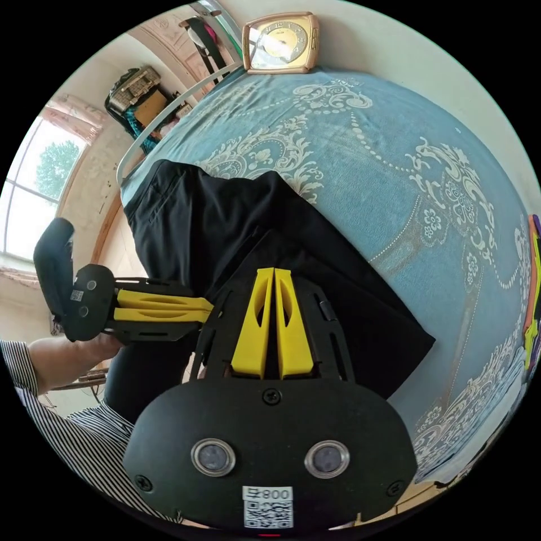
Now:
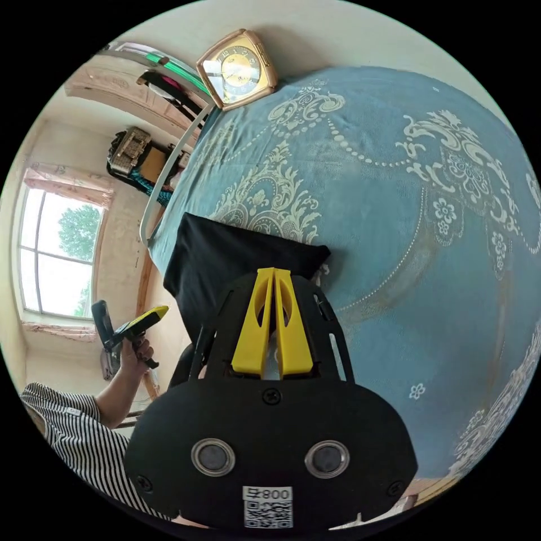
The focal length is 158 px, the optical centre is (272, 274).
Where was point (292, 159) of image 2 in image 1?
[307, 132]
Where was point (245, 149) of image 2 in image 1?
[260, 110]
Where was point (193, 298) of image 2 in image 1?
[162, 241]
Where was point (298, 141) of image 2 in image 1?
[317, 120]
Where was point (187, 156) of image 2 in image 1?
[188, 107]
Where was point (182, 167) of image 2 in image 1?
[179, 117]
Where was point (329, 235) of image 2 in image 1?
[327, 205]
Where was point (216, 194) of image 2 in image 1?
[215, 143]
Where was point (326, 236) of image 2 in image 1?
[323, 206]
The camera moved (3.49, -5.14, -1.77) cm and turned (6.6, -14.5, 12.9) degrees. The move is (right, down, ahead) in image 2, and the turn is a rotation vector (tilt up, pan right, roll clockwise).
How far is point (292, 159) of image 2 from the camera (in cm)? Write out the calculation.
In image 1: (307, 132)
Lens distortion: too large to triangulate
Depth: about 31.9 cm
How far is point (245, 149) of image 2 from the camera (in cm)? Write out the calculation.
In image 1: (260, 110)
Lens distortion: too large to triangulate
Depth: about 42.7 cm
